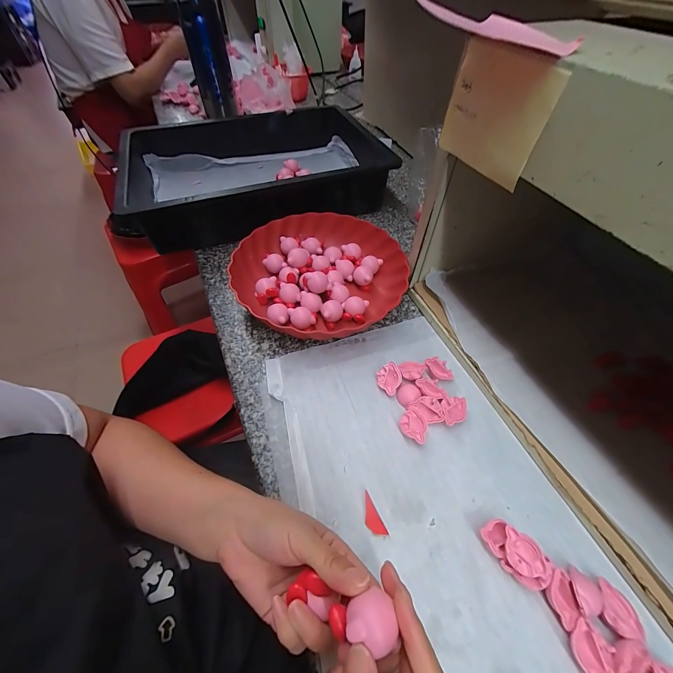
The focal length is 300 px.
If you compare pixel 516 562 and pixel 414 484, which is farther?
pixel 414 484

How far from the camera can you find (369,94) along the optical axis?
891 millimetres

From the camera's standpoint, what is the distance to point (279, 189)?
0.46 metres

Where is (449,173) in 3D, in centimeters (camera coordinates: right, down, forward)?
(11.7, -16.9, 31.1)

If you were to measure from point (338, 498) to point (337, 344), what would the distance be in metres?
0.18

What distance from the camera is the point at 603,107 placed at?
0.17 metres

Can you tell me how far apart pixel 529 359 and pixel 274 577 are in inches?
13.82

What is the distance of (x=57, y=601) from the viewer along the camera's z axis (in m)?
0.16

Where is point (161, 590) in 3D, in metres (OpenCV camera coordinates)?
(-0.140, 0.203, 0.240)

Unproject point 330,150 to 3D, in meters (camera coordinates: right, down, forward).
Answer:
(-0.014, -0.458, 0.737)

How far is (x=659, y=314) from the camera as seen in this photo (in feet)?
1.32

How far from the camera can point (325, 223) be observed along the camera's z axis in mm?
497

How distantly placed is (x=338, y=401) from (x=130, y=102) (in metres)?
1.27

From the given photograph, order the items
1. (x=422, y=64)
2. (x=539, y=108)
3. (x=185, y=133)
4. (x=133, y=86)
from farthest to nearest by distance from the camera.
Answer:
(x=133, y=86)
(x=422, y=64)
(x=185, y=133)
(x=539, y=108)

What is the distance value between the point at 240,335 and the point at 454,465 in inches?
11.77

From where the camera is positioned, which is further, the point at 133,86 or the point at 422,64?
the point at 133,86

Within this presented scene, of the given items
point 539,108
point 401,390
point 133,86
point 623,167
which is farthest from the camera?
point 133,86

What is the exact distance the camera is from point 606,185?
18.2 cm

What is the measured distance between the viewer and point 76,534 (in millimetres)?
178

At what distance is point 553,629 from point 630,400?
9.64 inches

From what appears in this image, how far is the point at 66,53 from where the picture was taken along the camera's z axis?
3.080 ft

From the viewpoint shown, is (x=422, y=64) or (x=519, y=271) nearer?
(x=519, y=271)

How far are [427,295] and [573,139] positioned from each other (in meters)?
0.25
